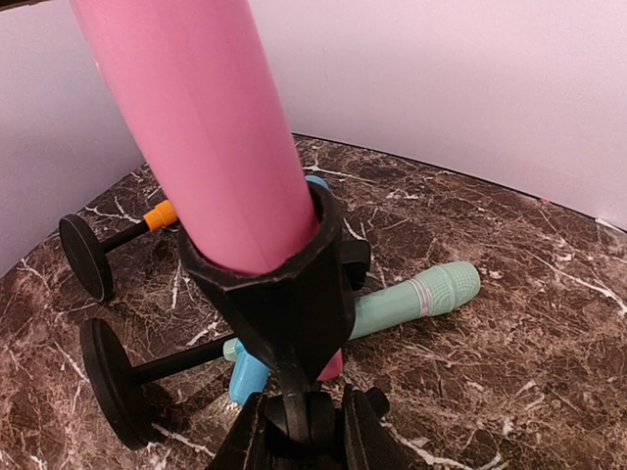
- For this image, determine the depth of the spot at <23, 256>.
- 49.1 centimeters
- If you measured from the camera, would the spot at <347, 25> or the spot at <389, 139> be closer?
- the spot at <347, 25>
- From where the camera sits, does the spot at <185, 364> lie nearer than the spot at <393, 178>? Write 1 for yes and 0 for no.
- 1
